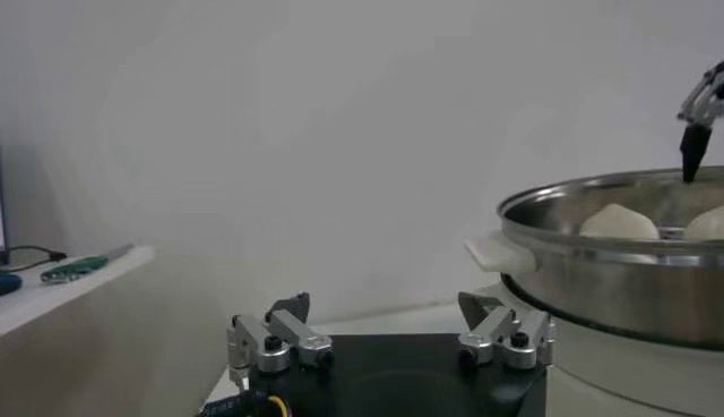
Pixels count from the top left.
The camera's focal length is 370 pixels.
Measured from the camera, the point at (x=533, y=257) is 31.4 cm away.
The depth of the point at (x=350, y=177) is 65.4 cm.
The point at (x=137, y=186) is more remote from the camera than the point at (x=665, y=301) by 43.2 cm.
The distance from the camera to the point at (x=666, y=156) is 62.8 cm.
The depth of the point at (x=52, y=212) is 68.7 cm.
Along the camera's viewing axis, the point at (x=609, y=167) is 63.4 cm out.
